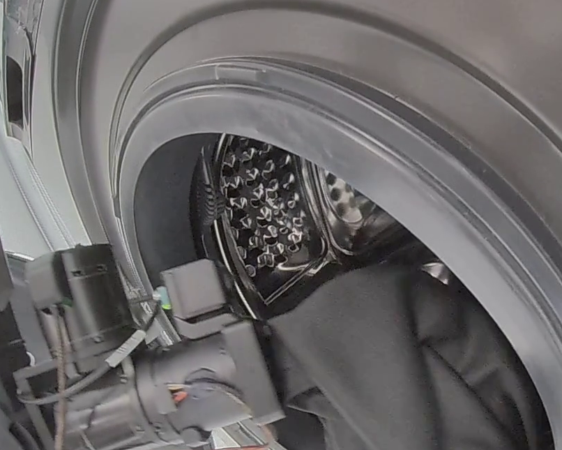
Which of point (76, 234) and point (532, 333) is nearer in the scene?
point (532, 333)

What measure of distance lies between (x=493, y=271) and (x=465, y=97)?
39 millimetres

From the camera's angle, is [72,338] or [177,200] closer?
[72,338]

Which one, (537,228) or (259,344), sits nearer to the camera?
(537,228)

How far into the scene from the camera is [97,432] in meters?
0.18

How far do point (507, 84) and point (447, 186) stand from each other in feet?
0.08

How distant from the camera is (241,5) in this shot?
97 millimetres

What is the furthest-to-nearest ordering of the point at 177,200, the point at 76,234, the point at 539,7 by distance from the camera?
1. the point at 76,234
2. the point at 177,200
3. the point at 539,7

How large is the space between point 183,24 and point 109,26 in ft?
0.19

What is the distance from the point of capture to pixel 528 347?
0.237ft

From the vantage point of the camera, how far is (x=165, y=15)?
0.12m

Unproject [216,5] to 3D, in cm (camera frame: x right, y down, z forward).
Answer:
(-2.1, -6.4, 10.4)

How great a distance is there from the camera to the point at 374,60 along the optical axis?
77mm

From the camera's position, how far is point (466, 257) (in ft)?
0.25

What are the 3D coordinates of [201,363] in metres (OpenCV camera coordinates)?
(-0.044, 0.071, 0.186)

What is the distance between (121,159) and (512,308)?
19.1cm

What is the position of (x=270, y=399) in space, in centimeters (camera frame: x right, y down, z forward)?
(-0.8, 8.2, 16.4)

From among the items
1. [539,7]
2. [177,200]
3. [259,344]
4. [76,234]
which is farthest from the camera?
[76,234]

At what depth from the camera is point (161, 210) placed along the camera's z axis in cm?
24.6

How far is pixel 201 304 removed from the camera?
0.20 metres

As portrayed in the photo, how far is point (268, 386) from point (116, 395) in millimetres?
93

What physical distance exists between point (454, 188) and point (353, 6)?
4.6 centimetres

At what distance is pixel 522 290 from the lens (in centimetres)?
6.8
